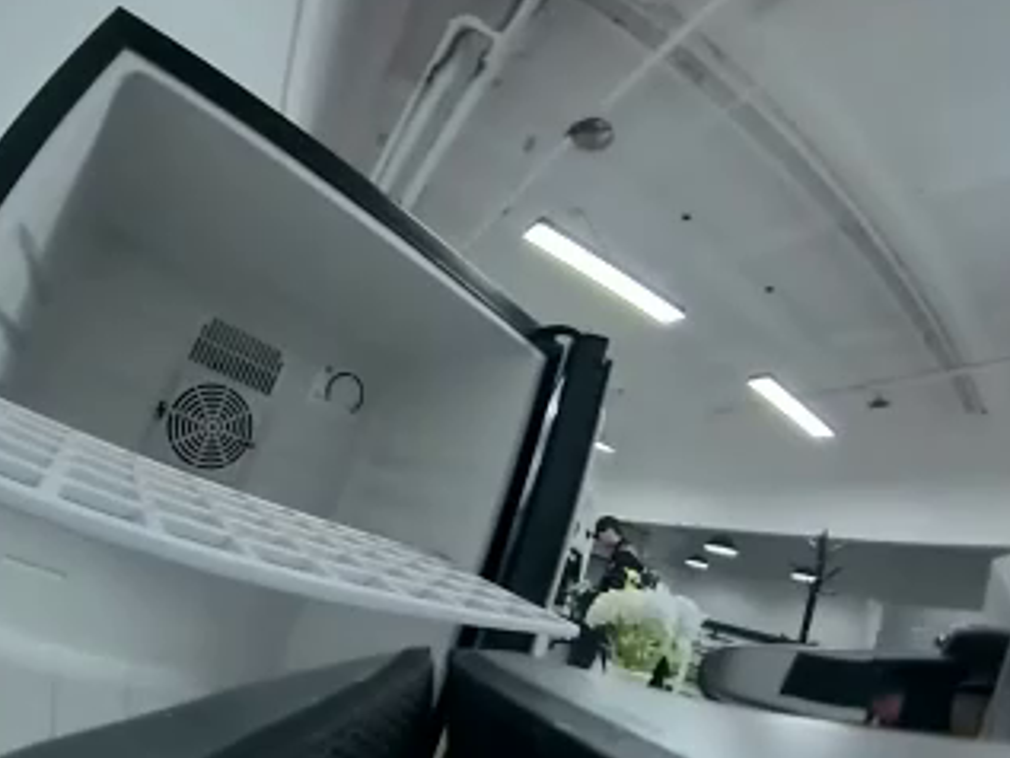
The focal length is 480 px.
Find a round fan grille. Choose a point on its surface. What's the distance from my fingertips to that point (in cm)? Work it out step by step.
Where the fingertips would meet: pixel (468, 635), depth ≈ 11.0 cm
Round fan grille: pixel (208, 431), depth ≈ 35.6 cm
Ahead = object depth − fingertip depth = 35.6 − 11.0 = 24.6 cm
Right of the fingertips ≈ -18.6 cm
Down from the fingertips ≈ -4.1 cm
Straight-line distance = √(ahead² + right² + down²) = √(24.6² + (-18.6)² + (-4.1)²) = 31.1 cm
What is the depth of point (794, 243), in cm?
249.6
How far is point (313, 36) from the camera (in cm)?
118.8
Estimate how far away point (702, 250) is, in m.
2.911
